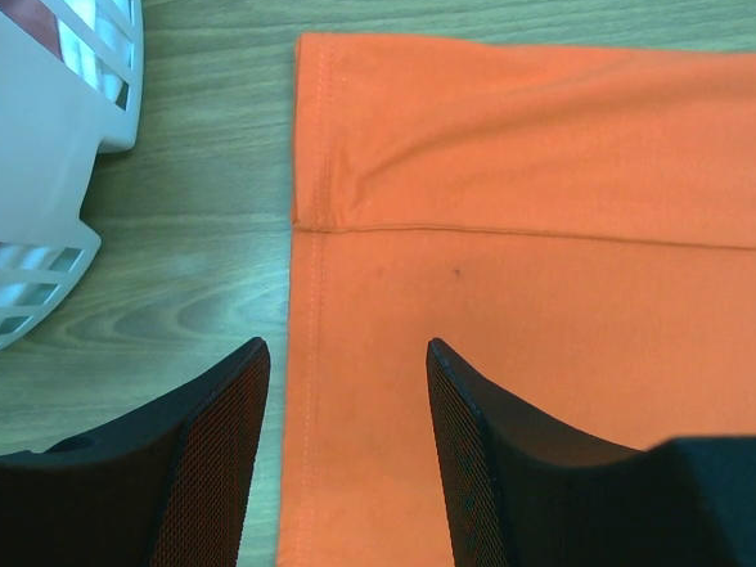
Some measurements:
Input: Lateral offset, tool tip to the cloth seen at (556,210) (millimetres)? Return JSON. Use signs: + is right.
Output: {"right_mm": 106}
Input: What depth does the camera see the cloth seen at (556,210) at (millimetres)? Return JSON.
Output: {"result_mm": 262}
